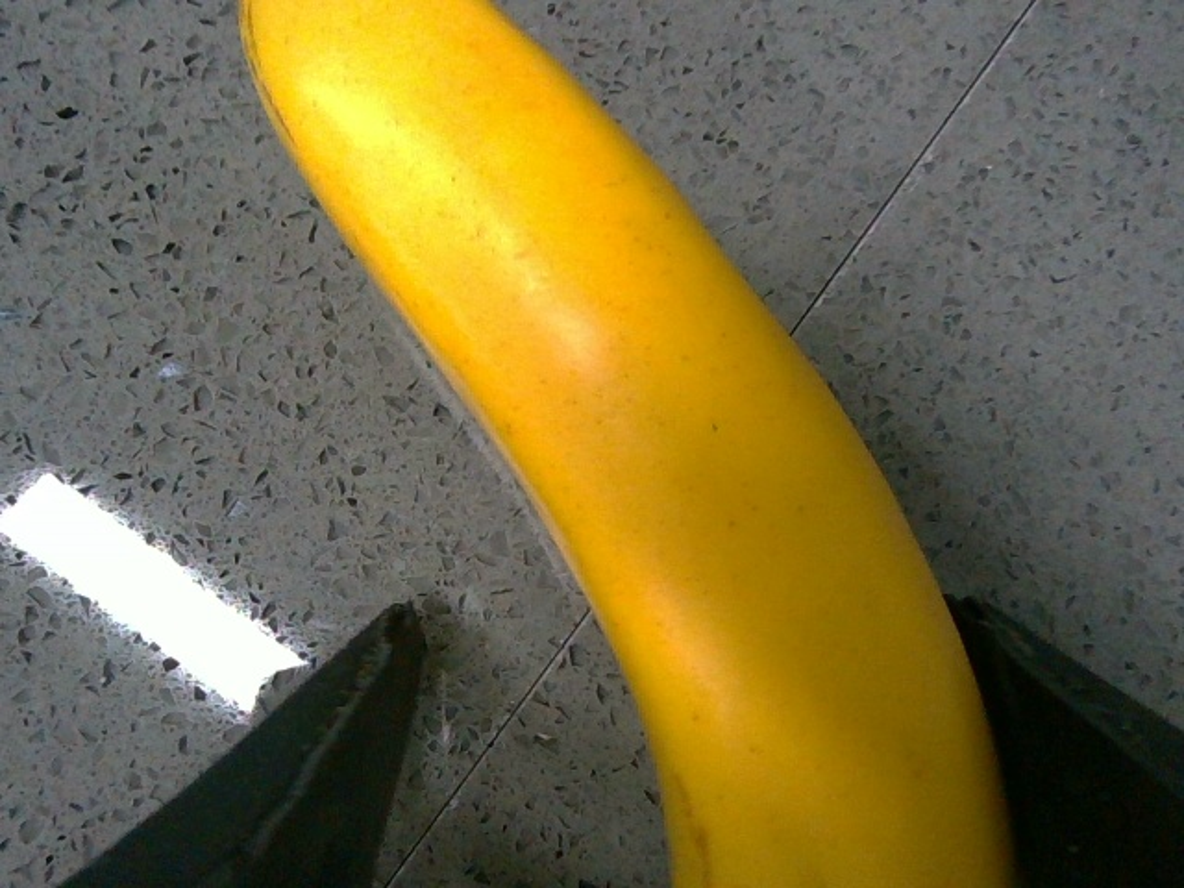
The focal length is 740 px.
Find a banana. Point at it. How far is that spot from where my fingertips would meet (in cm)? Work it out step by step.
Where the fingertips would meet: at (651, 618), depth ≈ 10.0 cm
Banana: at (722, 513), depth ≈ 7.2 cm
Forward = object depth - fingertip depth = 7.2 - 10.0 = -2.8 cm
Right of the fingertips ≈ 0.5 cm
Down from the fingertips ≈ -1.7 cm
Total distance = √(forward² + right² + down²) = √((-2.8)² + 0.5² + (-1.7)²) = 3.3 cm
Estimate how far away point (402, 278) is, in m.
0.081
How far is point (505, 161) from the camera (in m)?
0.078
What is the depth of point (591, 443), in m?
0.075
